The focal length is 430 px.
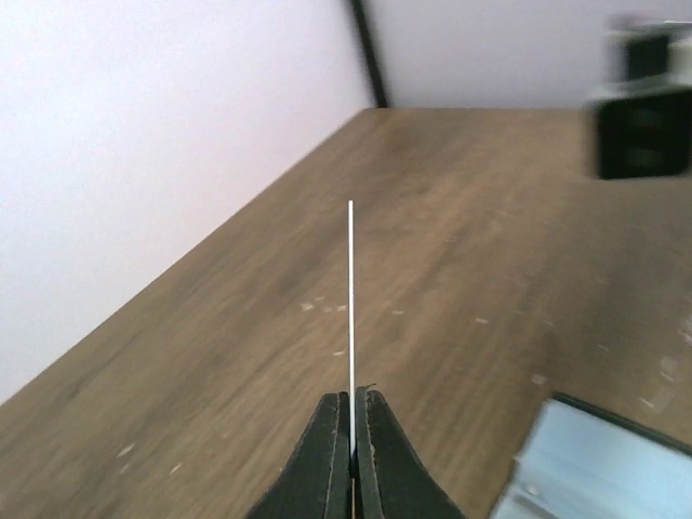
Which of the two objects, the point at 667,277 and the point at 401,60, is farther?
the point at 401,60

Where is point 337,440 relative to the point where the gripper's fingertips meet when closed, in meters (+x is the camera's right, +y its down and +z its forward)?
(-0.003, -0.005, -0.025)

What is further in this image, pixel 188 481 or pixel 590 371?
pixel 188 481

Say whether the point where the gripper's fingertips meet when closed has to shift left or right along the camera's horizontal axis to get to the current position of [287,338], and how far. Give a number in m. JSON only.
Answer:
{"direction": "left", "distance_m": 0.070}

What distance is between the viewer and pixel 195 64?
613 millimetres

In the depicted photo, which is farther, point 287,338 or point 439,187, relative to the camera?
point 439,187

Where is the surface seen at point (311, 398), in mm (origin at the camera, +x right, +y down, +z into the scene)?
(-36, 127, 398)

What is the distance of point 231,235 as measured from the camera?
675 millimetres

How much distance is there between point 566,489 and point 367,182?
493 millimetres

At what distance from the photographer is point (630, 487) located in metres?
0.26

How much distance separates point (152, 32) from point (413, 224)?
430mm

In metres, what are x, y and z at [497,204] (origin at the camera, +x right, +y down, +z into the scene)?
(0.184, -0.073, 0.529)

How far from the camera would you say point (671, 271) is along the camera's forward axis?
0.38 m

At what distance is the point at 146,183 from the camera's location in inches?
23.73

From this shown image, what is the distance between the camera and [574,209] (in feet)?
1.58

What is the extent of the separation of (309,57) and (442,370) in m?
0.63

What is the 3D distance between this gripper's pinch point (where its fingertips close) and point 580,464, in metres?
0.26

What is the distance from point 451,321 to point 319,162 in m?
0.46

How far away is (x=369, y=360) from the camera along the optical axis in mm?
410

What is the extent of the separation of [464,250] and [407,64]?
520 millimetres

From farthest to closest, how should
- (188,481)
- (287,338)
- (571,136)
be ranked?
(571,136), (287,338), (188,481)

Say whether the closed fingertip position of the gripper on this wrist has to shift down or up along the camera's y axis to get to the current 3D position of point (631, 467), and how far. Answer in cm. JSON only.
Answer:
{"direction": "down", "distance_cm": 9.7}

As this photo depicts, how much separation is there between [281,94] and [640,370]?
0.66 metres

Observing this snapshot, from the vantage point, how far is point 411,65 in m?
0.83

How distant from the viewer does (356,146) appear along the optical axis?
780 millimetres

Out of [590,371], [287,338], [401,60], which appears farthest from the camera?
[401,60]

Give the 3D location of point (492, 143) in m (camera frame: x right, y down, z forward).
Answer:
(0.216, -0.183, 0.643)
